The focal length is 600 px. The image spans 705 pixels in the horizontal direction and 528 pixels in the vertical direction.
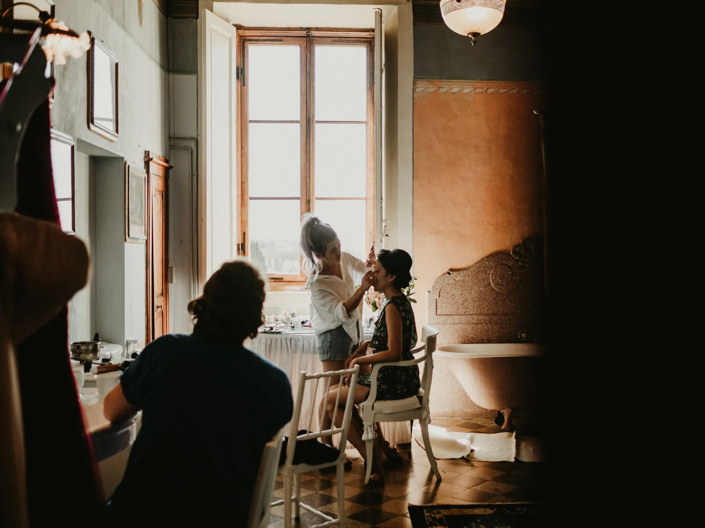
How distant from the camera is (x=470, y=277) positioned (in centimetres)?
546

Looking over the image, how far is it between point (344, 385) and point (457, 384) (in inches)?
77.3

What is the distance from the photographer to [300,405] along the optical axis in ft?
8.96

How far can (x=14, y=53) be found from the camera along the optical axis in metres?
1.02

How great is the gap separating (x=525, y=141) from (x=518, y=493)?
10.7 feet

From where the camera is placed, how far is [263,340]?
433 centimetres

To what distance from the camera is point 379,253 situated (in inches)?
147

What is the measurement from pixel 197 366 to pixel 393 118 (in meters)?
4.21

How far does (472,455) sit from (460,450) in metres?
0.08

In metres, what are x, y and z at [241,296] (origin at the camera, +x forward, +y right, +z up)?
(1.79, -0.33, -0.10)

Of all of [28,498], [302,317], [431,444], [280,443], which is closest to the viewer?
[28,498]

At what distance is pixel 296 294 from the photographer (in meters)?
5.97

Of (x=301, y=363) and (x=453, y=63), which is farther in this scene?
(x=453, y=63)

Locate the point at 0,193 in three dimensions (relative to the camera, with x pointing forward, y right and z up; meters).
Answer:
(0.97, -0.56, 0.11)

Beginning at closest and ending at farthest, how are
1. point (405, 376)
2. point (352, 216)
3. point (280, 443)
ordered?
point (280, 443)
point (405, 376)
point (352, 216)

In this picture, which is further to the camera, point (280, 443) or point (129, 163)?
point (129, 163)

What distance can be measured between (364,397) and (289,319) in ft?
4.54

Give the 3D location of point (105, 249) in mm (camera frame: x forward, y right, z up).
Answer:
(4200, -1706, 102)

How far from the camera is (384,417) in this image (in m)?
3.56

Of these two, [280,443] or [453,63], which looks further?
[453,63]

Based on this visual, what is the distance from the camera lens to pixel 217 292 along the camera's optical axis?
1.79 meters

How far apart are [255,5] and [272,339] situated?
323 centimetres

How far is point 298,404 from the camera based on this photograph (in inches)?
107
